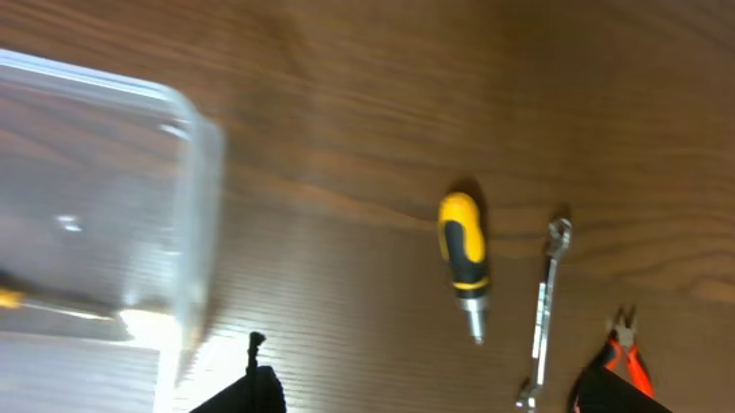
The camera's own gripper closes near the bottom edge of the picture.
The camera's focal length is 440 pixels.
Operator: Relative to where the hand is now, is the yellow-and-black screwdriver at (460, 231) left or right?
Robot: right
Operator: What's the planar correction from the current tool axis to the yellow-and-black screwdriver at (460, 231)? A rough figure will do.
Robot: 2 cm to the right, then 5 cm down
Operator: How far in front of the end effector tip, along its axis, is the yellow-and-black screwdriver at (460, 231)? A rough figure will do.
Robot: approximately 20 cm
